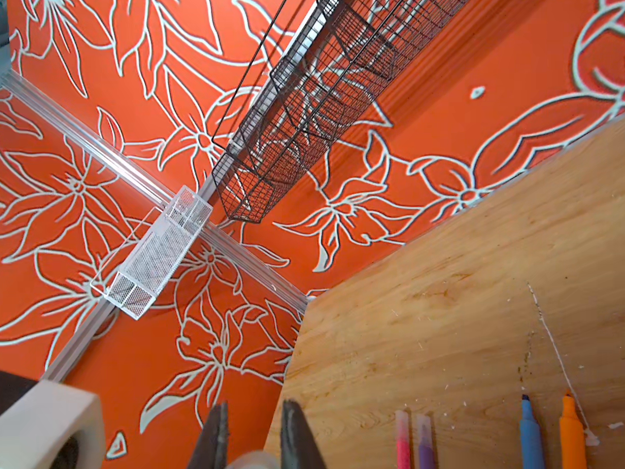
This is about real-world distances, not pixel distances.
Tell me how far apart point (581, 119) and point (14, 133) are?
107.8 centimetres

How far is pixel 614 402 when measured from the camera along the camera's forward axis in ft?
1.109

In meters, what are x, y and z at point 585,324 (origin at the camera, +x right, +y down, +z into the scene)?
(0.260, 0.082, 0.392)

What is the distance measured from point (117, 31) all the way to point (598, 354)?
2.714 feet

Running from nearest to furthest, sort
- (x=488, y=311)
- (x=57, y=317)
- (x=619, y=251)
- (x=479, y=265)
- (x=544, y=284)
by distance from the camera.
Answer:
(x=619, y=251)
(x=544, y=284)
(x=488, y=311)
(x=479, y=265)
(x=57, y=317)

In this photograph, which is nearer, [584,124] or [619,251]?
[619,251]

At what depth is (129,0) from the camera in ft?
1.860

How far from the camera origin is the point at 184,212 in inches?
29.62

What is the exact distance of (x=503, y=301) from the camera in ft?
1.578

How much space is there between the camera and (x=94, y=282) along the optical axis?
67.9cm

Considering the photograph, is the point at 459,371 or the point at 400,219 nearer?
the point at 459,371

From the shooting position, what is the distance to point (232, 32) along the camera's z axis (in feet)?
1.859

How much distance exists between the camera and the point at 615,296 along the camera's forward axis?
38.7 centimetres

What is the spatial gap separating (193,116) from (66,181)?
1.155ft

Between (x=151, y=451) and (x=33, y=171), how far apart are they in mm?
617

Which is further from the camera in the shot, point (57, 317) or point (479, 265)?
point (57, 317)

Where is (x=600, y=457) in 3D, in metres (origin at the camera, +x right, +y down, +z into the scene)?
(0.223, 0.165, 0.323)

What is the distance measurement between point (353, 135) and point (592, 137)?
1.066ft

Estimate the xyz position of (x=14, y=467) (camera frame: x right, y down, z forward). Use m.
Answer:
(-0.071, 0.052, 0.073)

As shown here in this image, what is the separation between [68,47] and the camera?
65.7 centimetres

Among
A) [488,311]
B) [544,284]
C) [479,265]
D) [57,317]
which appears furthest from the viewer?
[57,317]

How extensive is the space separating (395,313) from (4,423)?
59.9cm

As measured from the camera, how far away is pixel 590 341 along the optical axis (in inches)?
14.93
